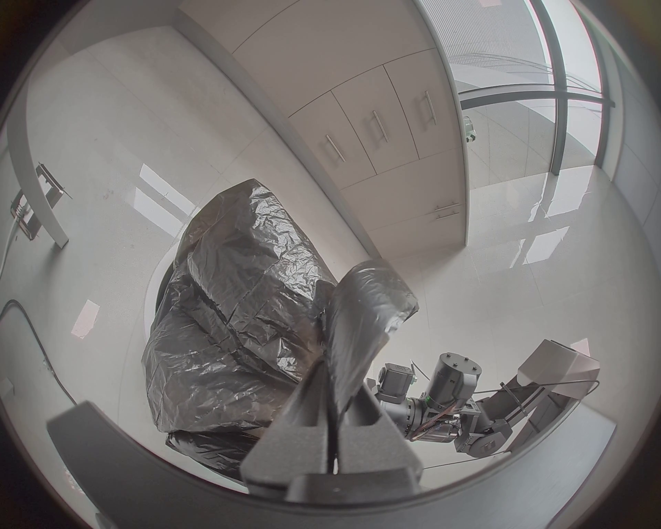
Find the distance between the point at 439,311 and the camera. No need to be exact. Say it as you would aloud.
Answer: one thousand fifty millimetres
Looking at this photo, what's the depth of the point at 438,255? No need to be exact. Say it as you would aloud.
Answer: one thousand two hundred thirty-one millimetres
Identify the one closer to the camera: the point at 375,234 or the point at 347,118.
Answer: the point at 347,118
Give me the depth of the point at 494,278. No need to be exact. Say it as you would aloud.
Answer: nine hundred eighteen millimetres
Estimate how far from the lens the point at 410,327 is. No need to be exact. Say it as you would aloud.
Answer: one thousand one hundred eight millimetres
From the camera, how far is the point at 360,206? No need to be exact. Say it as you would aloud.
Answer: one thousand thirteen millimetres
